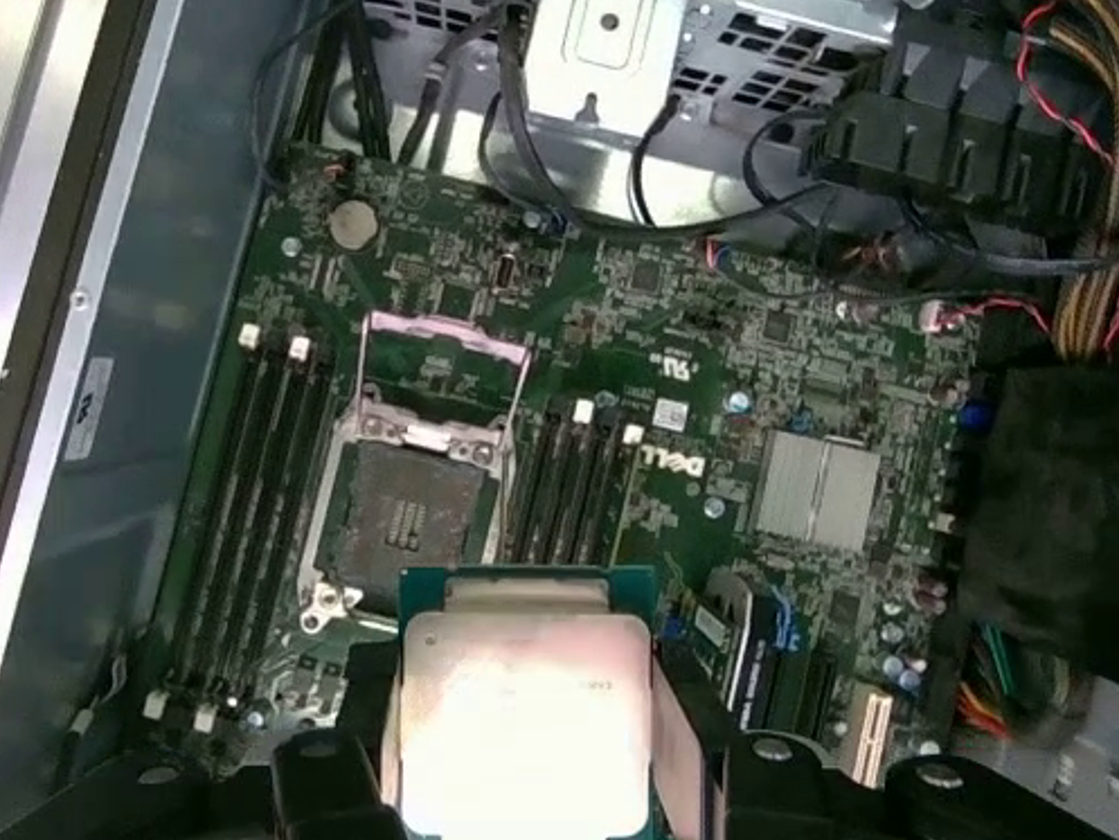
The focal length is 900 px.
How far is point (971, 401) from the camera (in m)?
0.366
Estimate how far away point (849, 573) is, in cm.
36.4
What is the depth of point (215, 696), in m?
0.352
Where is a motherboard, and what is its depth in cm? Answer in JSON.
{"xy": [462, 381], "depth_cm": 36.8}
